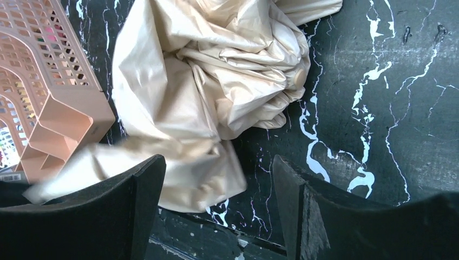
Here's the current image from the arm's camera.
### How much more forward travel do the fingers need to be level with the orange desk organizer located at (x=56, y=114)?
21.4 cm

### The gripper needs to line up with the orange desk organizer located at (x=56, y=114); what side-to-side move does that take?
29.9 cm to the left

